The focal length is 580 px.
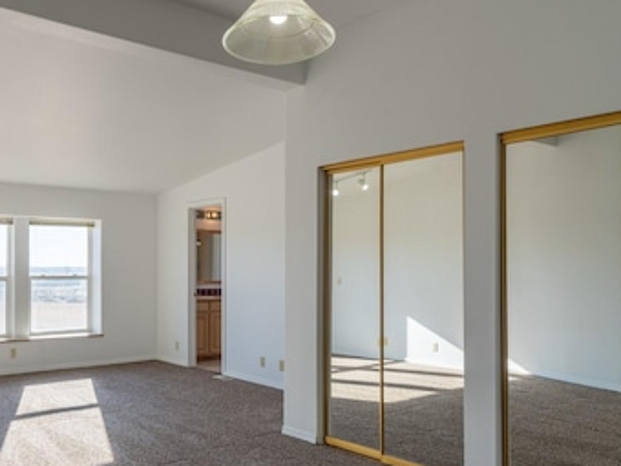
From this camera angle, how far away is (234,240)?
6.84 meters

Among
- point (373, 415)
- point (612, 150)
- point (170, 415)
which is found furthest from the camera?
point (170, 415)

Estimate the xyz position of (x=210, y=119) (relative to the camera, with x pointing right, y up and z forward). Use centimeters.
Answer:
(-96, 106, 548)

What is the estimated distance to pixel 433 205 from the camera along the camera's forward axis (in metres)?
3.99

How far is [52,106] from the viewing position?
4595 millimetres

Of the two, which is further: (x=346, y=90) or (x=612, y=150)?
(x=346, y=90)

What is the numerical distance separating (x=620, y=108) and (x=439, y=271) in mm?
1361

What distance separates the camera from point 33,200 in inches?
273

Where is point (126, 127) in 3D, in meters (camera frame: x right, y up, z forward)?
(-1.72, 0.99, 5.30)

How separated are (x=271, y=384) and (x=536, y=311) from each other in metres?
3.50

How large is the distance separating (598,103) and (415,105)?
41.6 inches

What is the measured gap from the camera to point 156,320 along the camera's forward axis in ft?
26.4

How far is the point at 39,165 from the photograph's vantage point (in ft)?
20.1

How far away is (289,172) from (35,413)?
3.08m

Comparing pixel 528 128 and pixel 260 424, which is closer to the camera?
pixel 528 128

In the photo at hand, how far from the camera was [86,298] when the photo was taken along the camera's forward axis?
751cm

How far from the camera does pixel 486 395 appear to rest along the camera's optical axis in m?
3.49

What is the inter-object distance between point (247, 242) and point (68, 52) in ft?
11.0

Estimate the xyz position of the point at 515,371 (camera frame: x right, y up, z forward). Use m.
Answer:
(1.15, -0.80, 3.51)

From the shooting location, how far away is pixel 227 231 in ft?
22.8

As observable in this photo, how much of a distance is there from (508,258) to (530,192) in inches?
15.3

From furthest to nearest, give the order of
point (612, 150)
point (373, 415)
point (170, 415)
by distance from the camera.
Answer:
1. point (170, 415)
2. point (373, 415)
3. point (612, 150)

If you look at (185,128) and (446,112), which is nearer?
(446,112)
